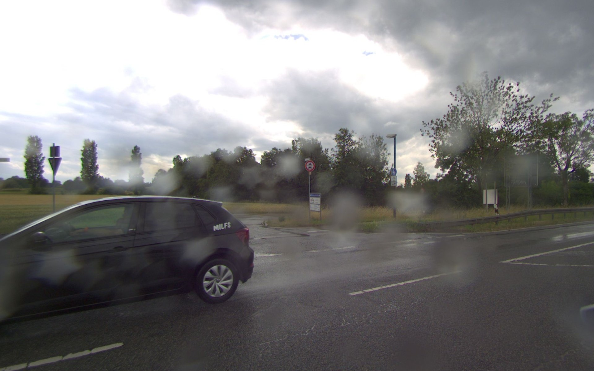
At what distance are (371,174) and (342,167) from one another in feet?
16.0

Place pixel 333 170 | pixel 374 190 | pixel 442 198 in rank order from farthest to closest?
1. pixel 442 198
2. pixel 374 190
3. pixel 333 170

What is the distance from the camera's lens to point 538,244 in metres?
9.03

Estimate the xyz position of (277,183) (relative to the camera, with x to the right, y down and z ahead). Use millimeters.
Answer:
(-3852, -666, 54280)

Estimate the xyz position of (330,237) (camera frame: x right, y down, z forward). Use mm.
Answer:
(1121, 1700, 10817)

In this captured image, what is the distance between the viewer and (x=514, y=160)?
25.5 m

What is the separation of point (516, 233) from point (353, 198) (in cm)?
2930

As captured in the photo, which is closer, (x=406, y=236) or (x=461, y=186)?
(x=406, y=236)

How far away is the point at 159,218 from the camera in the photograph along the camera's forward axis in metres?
3.88

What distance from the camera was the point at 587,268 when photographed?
6094 millimetres

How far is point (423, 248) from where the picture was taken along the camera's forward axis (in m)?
7.87

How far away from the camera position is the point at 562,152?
35726 mm

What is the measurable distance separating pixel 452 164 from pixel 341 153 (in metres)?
19.1

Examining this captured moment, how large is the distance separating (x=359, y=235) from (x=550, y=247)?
543 cm

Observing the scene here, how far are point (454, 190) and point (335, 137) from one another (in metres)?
19.7

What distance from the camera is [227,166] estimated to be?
64745mm

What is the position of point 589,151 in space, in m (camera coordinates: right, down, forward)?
(30.86, -3.65, 32.37)

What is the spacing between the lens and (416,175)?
44560 mm

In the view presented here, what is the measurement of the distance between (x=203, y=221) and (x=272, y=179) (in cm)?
4931

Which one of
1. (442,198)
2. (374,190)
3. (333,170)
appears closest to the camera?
(333,170)

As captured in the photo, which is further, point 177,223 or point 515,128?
point 515,128

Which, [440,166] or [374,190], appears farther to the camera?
[440,166]

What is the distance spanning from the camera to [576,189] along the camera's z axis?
5819 centimetres
